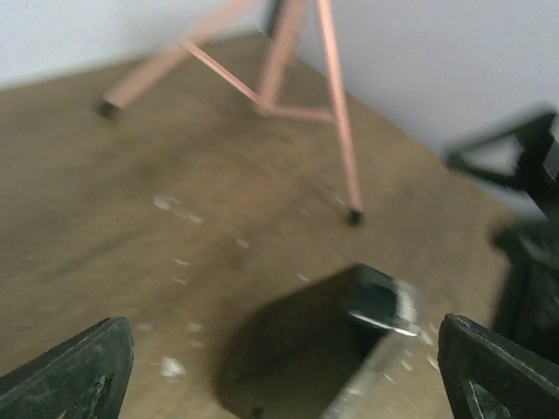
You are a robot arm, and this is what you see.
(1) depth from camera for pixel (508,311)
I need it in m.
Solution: 0.477
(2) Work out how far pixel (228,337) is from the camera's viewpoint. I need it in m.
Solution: 0.343
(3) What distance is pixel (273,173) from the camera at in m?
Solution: 0.501
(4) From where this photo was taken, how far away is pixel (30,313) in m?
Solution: 0.301
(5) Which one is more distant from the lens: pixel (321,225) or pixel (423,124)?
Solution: pixel (423,124)
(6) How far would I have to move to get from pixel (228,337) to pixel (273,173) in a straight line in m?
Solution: 0.245
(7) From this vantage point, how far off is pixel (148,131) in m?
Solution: 0.472
